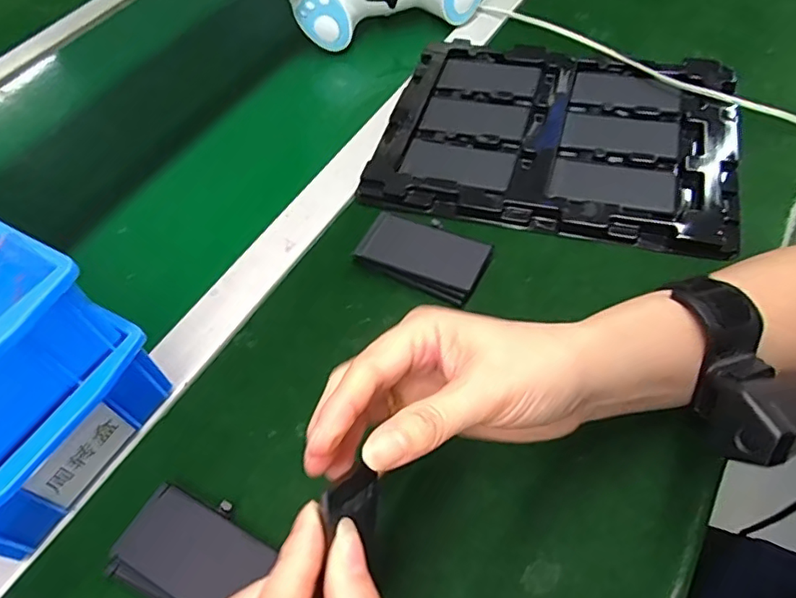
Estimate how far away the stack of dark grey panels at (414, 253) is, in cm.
39.3
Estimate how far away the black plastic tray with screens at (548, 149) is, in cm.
46.2
